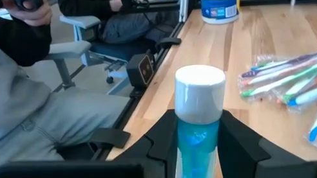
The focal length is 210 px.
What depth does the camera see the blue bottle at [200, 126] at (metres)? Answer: 0.095 m from the camera.
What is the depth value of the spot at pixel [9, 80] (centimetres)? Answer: I'd estimate 65.5 cm.
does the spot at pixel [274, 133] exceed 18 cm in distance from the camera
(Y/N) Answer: Y.
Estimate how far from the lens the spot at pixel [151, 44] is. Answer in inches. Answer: I'd say 52.8 in.
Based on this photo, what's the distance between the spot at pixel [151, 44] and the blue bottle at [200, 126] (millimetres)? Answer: About 1285 mm.
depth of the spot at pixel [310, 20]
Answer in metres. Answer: I'd say 0.487 m.
